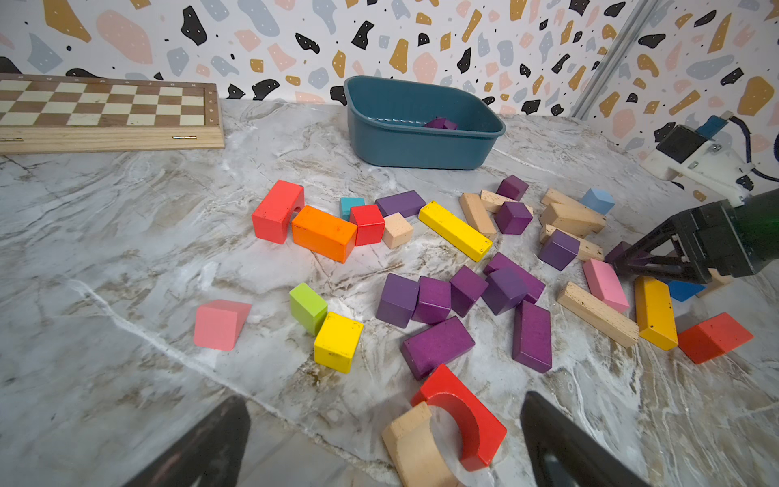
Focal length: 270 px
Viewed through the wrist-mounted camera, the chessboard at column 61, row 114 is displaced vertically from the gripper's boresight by 8.0 centimetres up.
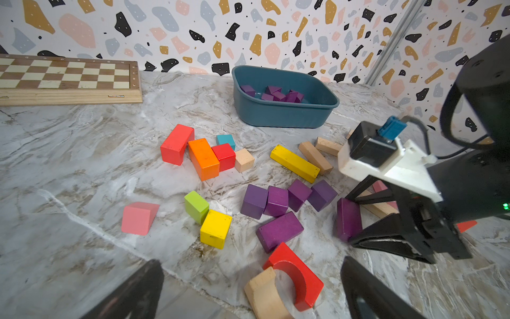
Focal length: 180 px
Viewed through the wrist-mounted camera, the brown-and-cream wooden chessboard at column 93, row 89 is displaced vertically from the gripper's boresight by 5.8 centimetres up.
